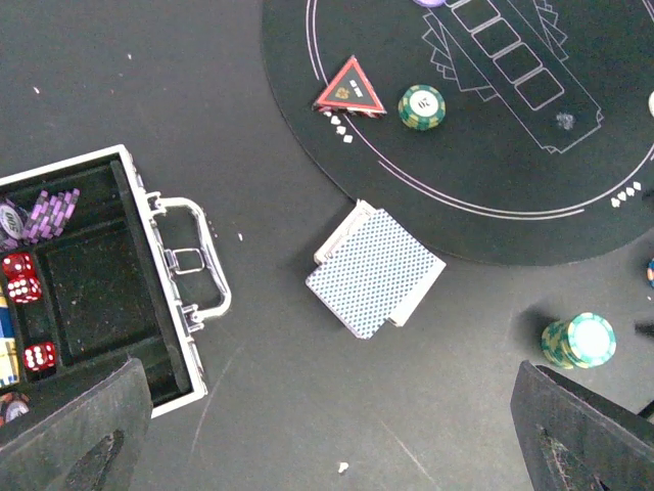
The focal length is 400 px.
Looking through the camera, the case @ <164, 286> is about 29.3 centimeters away.
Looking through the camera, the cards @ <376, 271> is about 30.9 centimeters away.
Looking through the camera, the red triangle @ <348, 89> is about 37.3 centimeters away.
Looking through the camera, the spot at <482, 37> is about 41.5 centimeters away.
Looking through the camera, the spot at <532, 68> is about 41.2 centimeters away.
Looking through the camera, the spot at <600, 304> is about 36.0 centimeters away.
